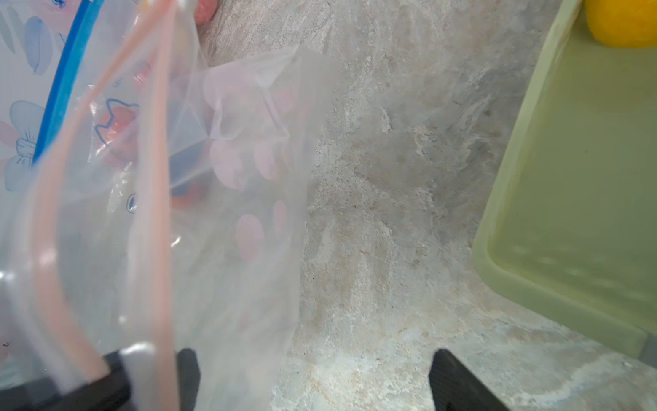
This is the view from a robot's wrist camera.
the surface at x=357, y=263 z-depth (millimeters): 258
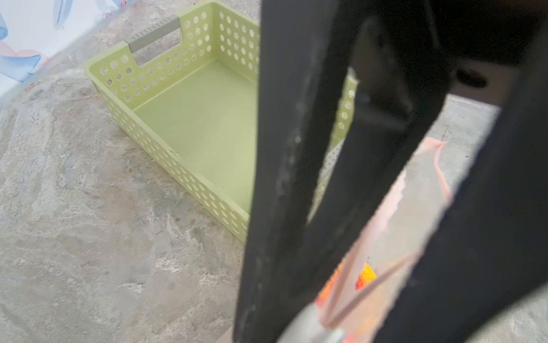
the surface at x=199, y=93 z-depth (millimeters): 469
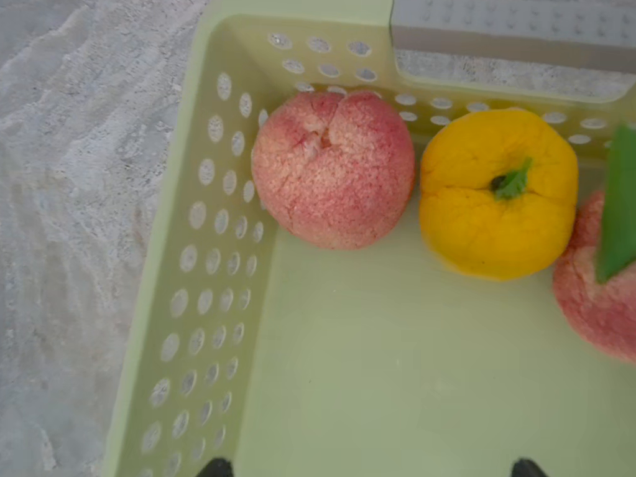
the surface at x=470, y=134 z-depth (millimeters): 151
